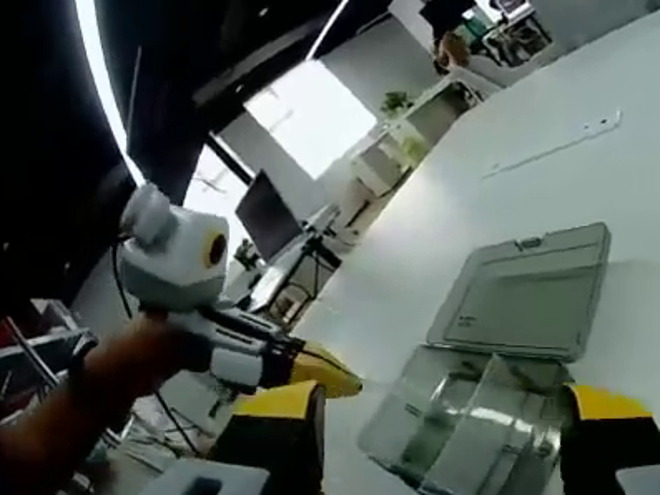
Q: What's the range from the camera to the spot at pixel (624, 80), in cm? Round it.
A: About 40cm.
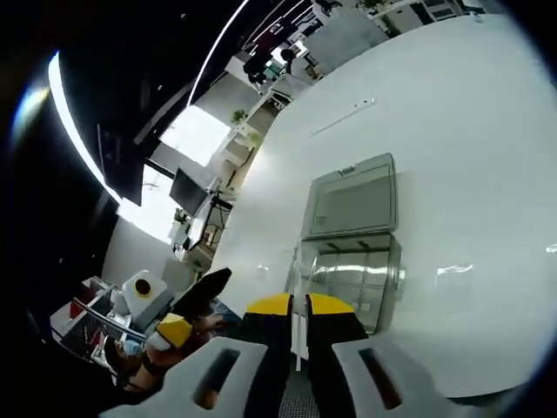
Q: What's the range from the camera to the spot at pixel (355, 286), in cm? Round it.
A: About 23cm.
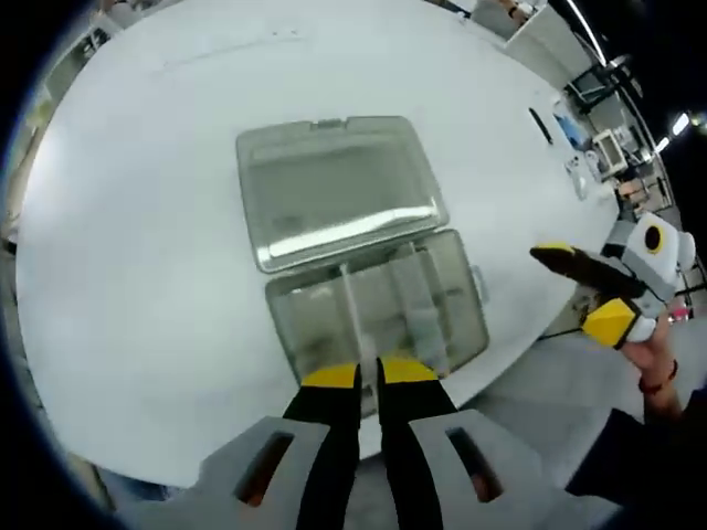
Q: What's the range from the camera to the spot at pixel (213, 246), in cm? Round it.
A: About 18cm.
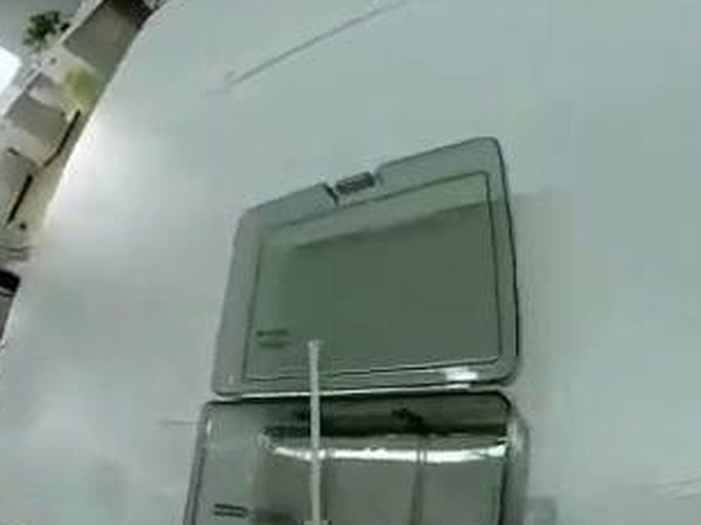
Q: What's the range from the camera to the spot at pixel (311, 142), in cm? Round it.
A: About 38cm.
